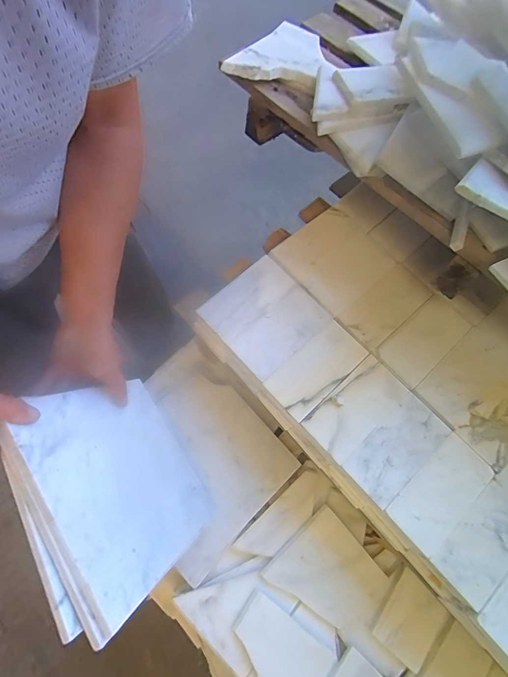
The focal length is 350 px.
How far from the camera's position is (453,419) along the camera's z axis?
49.8 centimetres

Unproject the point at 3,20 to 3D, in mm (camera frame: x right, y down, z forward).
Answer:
(-130, -165, 181)

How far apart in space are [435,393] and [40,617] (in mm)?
1243

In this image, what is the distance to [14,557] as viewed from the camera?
1059mm

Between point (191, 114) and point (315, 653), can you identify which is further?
point (191, 114)

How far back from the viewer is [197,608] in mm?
502

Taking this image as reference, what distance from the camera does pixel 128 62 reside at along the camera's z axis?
0.945 feet

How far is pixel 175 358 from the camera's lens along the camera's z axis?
0.649 m

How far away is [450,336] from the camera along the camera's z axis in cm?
54.7

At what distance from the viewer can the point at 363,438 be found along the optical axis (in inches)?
18.88

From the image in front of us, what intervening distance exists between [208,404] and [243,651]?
350 mm

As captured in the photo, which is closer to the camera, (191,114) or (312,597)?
(312,597)

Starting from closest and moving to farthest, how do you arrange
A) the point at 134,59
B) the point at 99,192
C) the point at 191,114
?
the point at 134,59 < the point at 99,192 < the point at 191,114

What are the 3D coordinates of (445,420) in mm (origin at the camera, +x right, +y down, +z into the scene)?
(273, 117, 497)

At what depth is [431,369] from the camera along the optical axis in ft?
1.735

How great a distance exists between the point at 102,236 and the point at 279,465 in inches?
16.99

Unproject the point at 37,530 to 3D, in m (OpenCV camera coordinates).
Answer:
(-0.203, 0.180, 0.327)

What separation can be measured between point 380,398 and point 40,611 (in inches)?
46.79

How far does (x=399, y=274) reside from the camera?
1.914 feet

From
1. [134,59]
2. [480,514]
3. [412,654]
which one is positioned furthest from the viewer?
[412,654]

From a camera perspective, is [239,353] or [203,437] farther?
[203,437]

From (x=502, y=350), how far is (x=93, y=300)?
22.99 inches

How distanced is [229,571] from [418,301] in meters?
0.507
